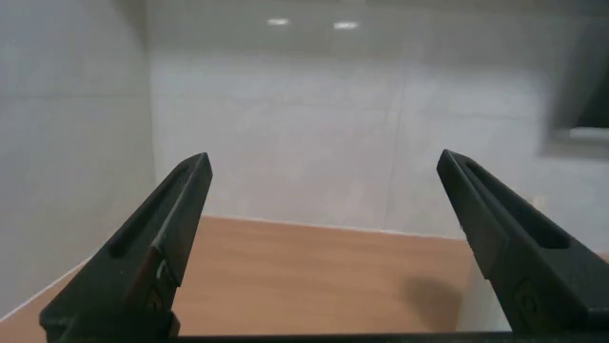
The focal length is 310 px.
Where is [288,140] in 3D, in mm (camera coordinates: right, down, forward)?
(-47, -111, 988)

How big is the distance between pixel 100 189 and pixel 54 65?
32.0 centimetres

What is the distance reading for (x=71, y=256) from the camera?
0.736 metres

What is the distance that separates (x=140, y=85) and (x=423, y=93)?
0.848 meters

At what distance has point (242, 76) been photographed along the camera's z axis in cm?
94.5

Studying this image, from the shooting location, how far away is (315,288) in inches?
27.02

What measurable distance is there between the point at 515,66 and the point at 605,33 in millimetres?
231

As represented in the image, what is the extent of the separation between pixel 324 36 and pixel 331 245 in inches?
23.87

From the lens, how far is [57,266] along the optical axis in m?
0.707

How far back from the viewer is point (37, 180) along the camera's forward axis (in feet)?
2.069

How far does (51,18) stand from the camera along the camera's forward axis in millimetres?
623

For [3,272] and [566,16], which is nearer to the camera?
[3,272]

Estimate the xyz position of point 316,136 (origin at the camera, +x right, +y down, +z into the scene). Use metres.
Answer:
(0.040, -0.122, 0.976)

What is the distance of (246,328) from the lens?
21.17 inches

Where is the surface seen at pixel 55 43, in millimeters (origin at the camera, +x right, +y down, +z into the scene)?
(-516, -275, 637)

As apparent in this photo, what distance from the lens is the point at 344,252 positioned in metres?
0.872

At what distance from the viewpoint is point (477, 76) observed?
0.886 m

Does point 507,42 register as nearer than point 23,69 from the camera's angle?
No

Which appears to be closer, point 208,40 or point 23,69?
point 23,69

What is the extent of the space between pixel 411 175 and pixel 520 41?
476 millimetres

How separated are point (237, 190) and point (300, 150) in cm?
25.8
